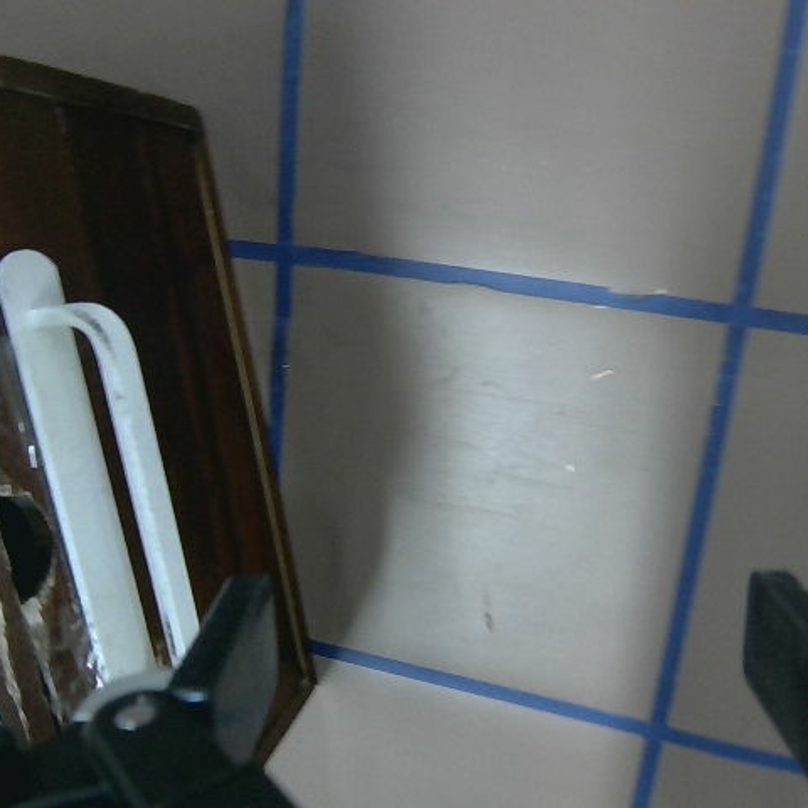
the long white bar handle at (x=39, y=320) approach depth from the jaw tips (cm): 13
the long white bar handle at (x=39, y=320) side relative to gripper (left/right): left
